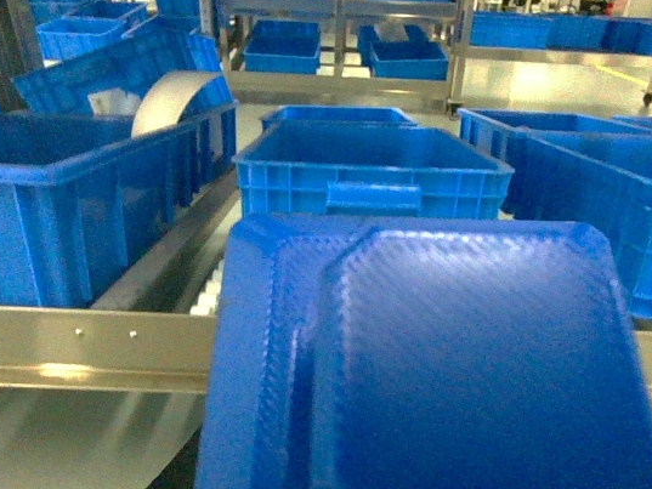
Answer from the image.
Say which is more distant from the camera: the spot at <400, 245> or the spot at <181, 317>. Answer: spot at <181, 317>
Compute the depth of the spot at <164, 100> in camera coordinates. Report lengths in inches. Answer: 34.1
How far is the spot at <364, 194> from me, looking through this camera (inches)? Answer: 21.0
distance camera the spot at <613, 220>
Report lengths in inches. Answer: 23.4
